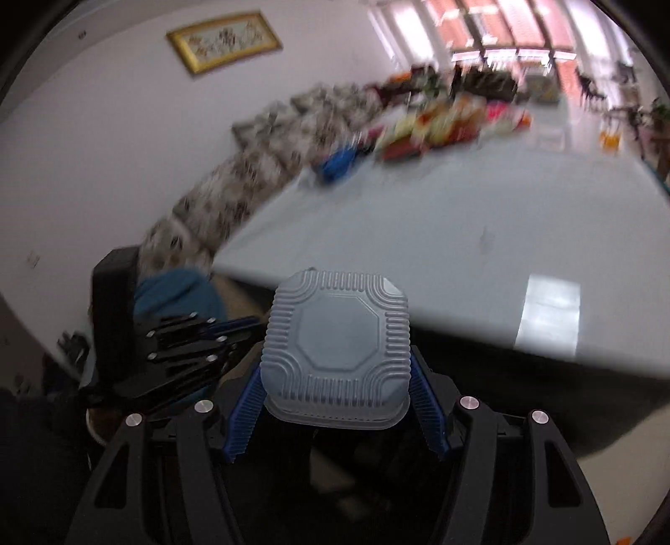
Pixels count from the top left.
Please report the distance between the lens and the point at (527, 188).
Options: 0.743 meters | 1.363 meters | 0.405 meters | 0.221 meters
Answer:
0.221 meters
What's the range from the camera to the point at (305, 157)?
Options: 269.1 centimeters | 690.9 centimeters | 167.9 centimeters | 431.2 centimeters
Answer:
167.9 centimeters
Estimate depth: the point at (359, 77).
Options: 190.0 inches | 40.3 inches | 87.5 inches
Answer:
87.5 inches
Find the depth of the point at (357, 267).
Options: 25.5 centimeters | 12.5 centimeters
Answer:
25.5 centimeters
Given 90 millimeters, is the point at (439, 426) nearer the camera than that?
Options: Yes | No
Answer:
Yes
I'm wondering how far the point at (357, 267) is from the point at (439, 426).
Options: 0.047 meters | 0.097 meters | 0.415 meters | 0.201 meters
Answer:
0.201 meters
